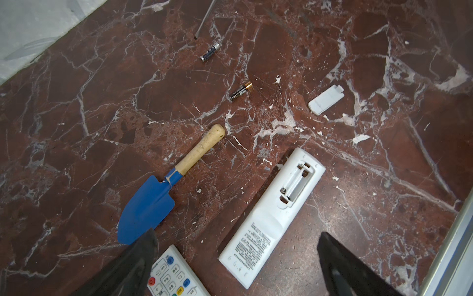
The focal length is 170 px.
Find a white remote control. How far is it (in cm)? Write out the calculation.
Position in the image: (245, 254)
Edges: (232, 274), (310, 155)
Apparent size = √((310 − 232)² + (274 − 155)²) = 142 px
Physical size ≈ 17.9 cm
Depth = focal length × physical size / apparent size = 170 × 17.9 / 142 = 21.4 cm
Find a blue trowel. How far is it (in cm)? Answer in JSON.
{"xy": [150, 205], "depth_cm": 23.8}
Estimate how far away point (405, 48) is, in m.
0.296
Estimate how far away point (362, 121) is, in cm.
26.6
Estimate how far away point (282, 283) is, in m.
0.219
